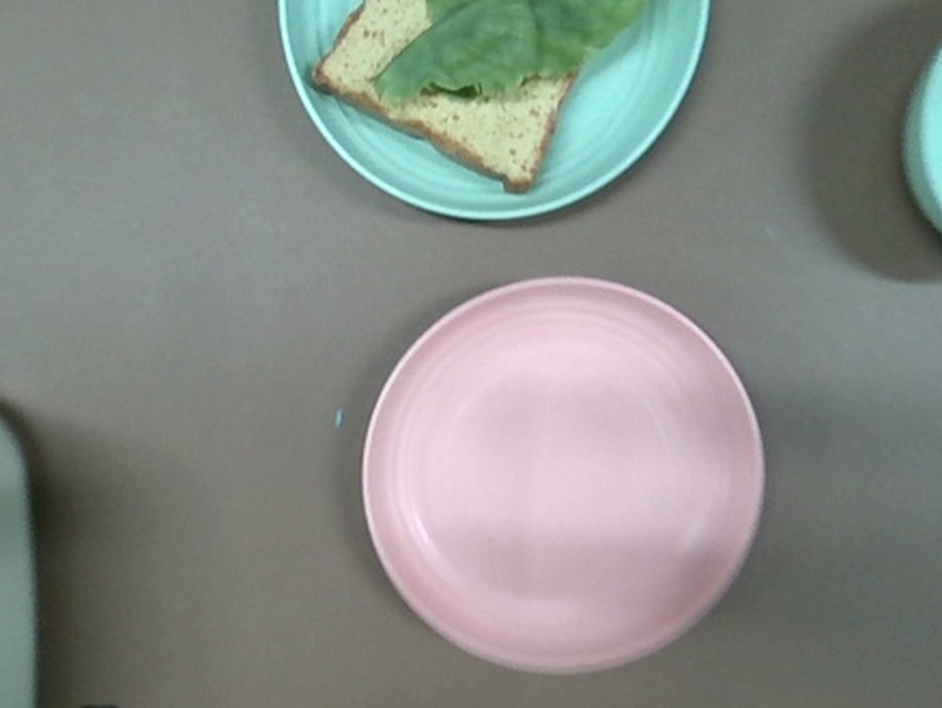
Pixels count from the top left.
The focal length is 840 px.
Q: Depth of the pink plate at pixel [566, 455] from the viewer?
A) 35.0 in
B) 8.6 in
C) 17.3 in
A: C)
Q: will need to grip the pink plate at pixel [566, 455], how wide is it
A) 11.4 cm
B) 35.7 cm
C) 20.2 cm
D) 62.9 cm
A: C)
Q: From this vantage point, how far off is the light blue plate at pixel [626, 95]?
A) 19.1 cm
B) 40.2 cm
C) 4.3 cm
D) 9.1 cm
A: B)
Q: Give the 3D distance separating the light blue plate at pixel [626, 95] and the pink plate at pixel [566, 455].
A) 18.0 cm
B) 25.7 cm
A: A)
